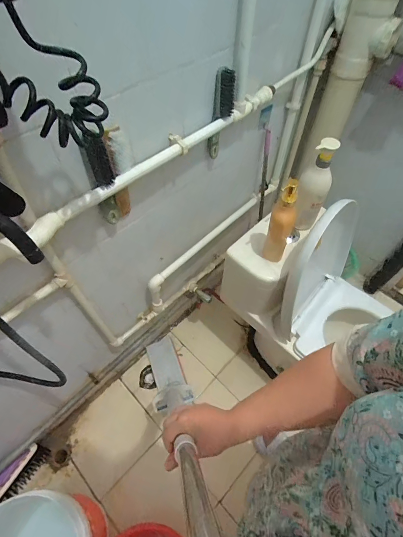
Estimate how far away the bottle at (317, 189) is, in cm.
76.1
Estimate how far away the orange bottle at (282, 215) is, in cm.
71.2
